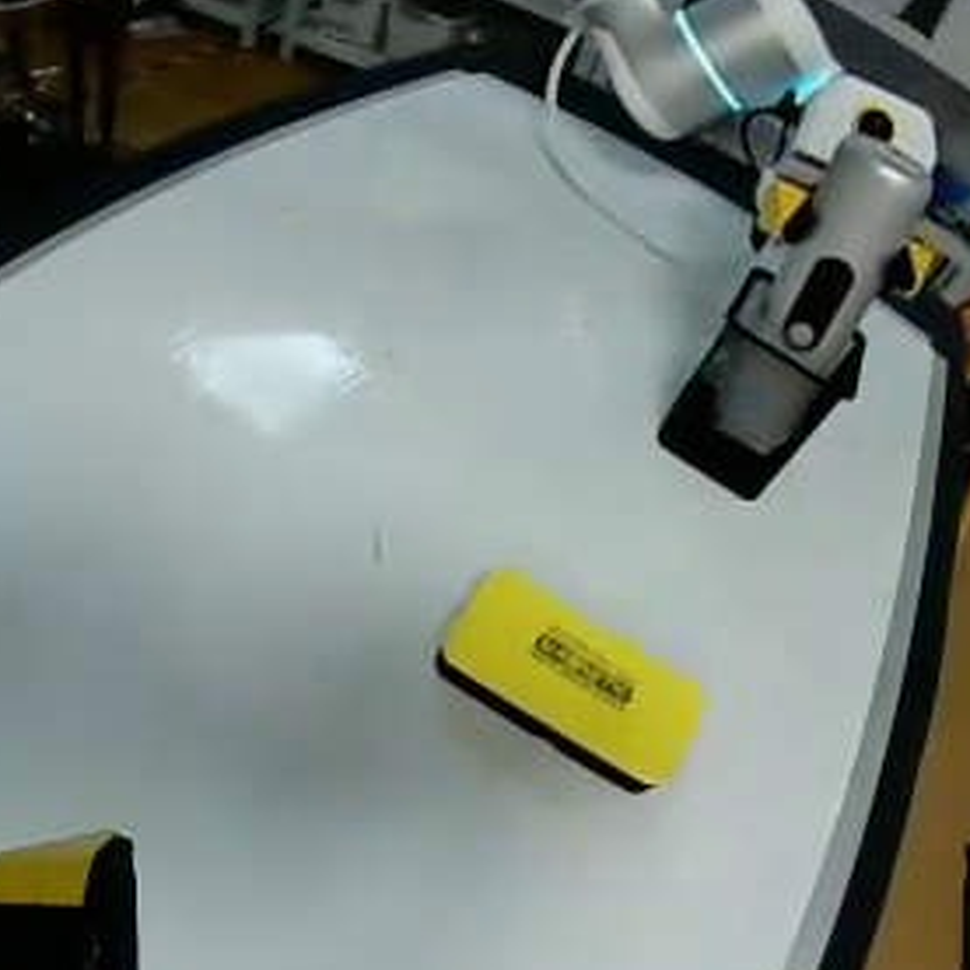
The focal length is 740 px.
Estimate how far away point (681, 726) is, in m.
0.295
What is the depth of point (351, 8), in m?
2.022
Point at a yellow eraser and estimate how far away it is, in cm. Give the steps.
Location: (558, 674)
Endpoints: (458, 610), (687, 754)
Size in the image = √((687 − 458)² + (754 − 610)²) = 271 px
True size ≈ 11.1 cm
Distance from the camera = focal length × true size ÷ size in the image = 740 × 11.1 ÷ 271 = 30.3 cm
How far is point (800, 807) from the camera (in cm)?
31.9
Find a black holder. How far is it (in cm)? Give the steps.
Location: (691, 428)
Endpoints: (705, 354), (817, 426)
Size in the image = √((817 − 705)² + (426 − 354)²) = 133 px
True size ≈ 7.3 cm
Distance from the camera = focal length × true size ÷ size in the image = 740 × 7.3 ÷ 133 = 40.6 cm
